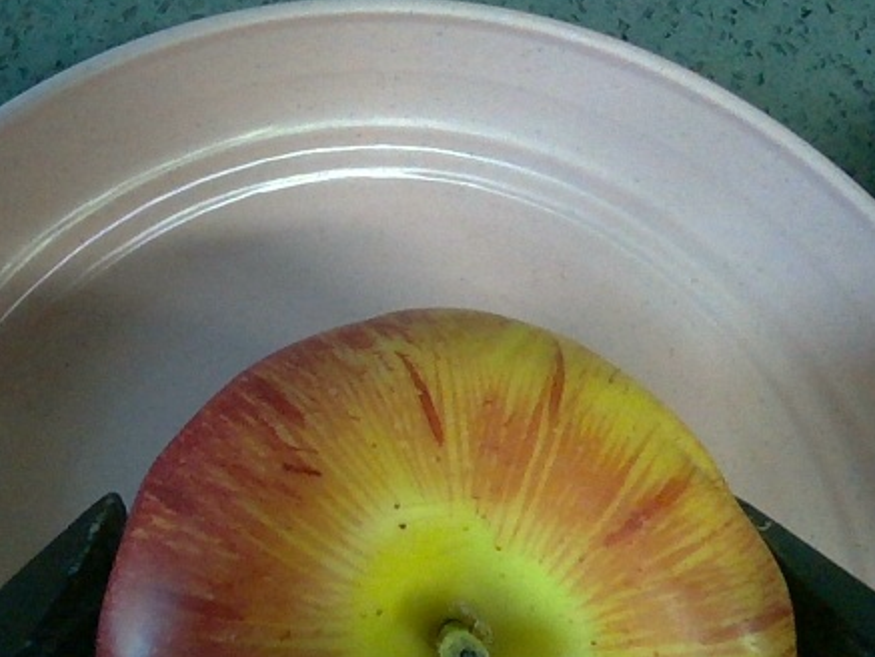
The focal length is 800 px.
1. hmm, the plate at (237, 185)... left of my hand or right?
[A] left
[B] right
A
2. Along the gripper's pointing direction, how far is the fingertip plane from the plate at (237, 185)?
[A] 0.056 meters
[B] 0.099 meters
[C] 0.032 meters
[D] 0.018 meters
A
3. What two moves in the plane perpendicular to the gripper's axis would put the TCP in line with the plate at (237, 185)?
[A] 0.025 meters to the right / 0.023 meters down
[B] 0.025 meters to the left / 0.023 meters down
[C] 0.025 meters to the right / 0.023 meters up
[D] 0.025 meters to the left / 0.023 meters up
D
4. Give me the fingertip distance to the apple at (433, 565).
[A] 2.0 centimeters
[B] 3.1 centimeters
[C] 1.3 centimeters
B
